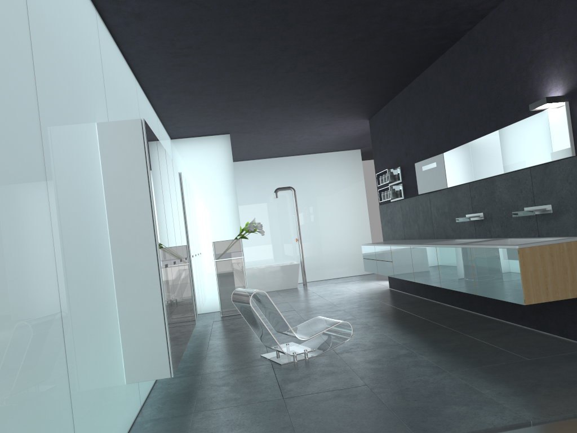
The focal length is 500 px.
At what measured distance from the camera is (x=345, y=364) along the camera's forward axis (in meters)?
5.31

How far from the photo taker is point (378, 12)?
18.3 ft

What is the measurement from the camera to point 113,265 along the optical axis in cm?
420

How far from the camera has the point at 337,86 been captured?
325 inches

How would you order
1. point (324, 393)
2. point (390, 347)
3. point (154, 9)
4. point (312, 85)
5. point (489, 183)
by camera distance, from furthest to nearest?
point (312, 85) → point (489, 183) → point (390, 347) → point (154, 9) → point (324, 393)

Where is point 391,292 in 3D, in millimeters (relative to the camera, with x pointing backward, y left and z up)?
(-10475, -2156, -1361)

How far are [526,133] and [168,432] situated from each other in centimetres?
469

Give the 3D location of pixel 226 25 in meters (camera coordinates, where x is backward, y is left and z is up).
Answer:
(-5.45, 0.67, 2.20)

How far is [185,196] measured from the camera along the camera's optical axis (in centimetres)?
779

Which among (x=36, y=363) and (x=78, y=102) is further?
(x=78, y=102)

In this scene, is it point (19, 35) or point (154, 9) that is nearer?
point (19, 35)

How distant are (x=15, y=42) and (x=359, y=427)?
128 inches

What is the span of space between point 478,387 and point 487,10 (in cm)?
432

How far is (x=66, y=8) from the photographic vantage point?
373 cm

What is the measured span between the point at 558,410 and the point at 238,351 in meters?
4.02

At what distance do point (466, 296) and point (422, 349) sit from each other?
2268 millimetres

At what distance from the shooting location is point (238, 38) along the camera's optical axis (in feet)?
19.1

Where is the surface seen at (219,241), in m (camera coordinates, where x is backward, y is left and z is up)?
(-9.94, 1.37, -0.28)

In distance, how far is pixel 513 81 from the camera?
5674 mm

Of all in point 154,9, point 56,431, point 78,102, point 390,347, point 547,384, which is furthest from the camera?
point 390,347

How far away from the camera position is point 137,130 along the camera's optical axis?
14.0 ft

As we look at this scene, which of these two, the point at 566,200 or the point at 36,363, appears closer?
the point at 36,363

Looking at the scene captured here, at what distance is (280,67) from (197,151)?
418cm
